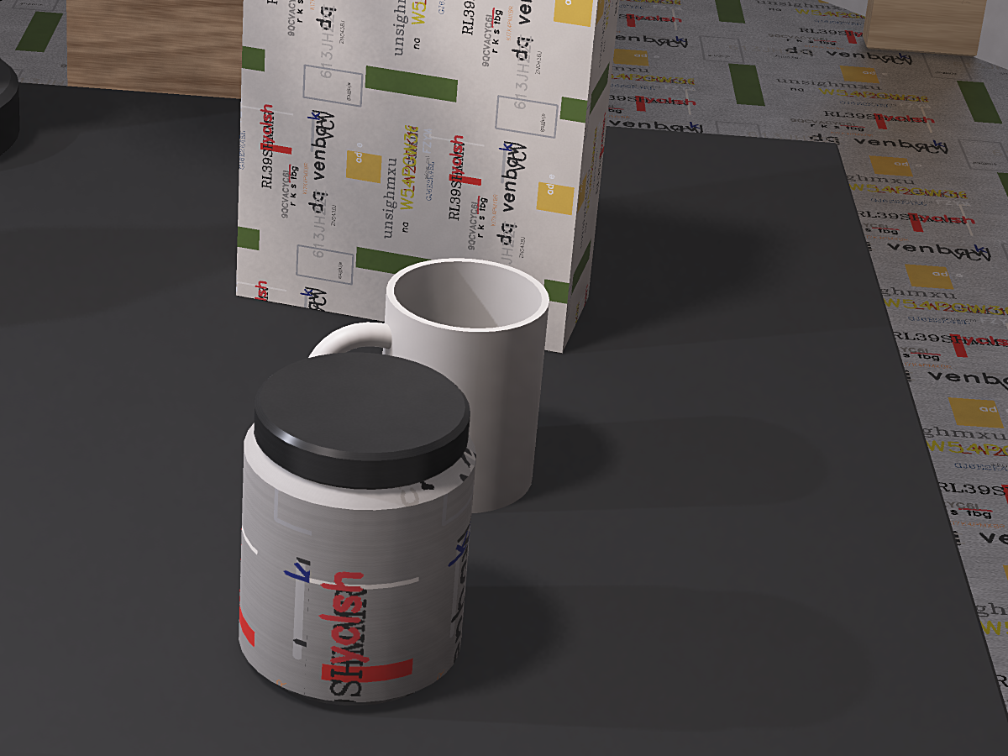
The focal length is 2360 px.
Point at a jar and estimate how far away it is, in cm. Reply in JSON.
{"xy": [355, 527], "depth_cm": 82.5}
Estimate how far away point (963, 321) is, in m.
2.840
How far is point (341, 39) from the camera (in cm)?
107.8
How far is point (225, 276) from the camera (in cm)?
117.1
